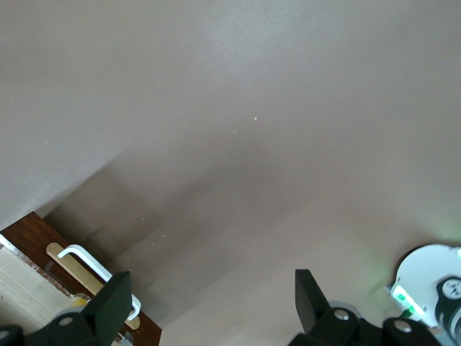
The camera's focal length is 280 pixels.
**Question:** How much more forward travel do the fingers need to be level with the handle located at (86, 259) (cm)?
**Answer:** 27.2 cm

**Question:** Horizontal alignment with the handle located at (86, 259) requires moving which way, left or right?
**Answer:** Left

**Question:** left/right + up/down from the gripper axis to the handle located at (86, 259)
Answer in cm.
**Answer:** Left: 22.2 cm, down: 11.0 cm

